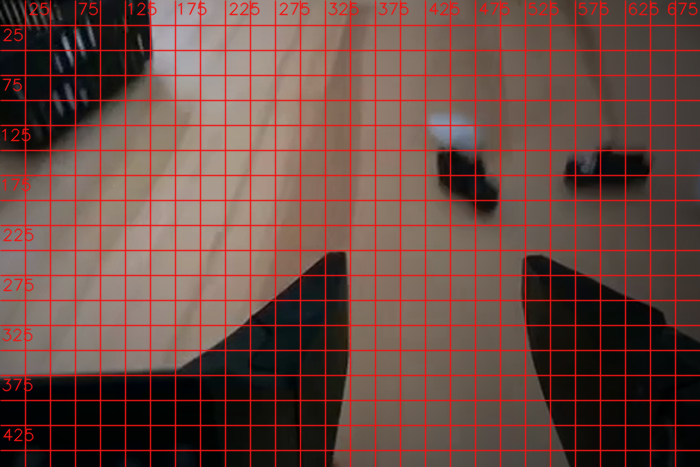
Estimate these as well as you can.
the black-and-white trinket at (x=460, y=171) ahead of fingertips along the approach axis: 11.1cm.
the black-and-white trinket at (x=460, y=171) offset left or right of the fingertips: 1.0cm to the right.
